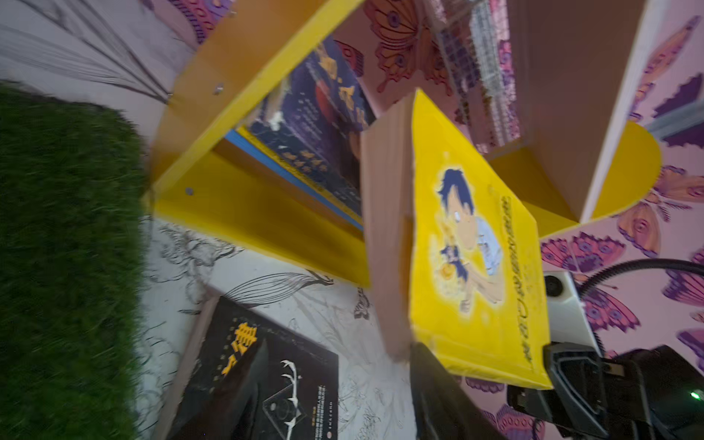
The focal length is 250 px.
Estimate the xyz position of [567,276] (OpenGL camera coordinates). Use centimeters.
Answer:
(23.3, -5.7, -28.7)

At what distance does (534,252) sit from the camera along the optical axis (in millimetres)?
259

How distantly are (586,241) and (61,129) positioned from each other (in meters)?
1.01

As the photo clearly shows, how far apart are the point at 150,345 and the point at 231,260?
114 mm

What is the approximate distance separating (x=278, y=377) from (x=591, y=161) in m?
0.43

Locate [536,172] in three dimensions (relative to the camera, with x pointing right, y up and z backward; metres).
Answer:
(0.356, 0.088, -0.503)

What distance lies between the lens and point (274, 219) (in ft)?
1.24

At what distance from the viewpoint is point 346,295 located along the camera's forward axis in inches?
19.26

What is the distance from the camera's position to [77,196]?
0.549ft

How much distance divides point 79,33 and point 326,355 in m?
0.46

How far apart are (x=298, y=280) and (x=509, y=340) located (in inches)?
11.30

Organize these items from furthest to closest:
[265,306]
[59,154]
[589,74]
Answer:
1. [265,306]
2. [589,74]
3. [59,154]

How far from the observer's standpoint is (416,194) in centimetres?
13.3

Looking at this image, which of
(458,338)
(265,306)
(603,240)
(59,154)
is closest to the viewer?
(458,338)

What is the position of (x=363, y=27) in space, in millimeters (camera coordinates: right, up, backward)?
(19, 319, -435)

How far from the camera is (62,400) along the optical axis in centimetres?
13.3

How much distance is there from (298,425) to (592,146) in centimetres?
43.6

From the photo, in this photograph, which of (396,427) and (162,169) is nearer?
(162,169)

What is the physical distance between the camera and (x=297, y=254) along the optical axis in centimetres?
39.2

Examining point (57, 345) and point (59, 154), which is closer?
point (57, 345)

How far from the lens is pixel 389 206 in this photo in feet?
0.45

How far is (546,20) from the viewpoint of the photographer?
0.26 metres

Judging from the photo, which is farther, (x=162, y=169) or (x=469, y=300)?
(x=162, y=169)
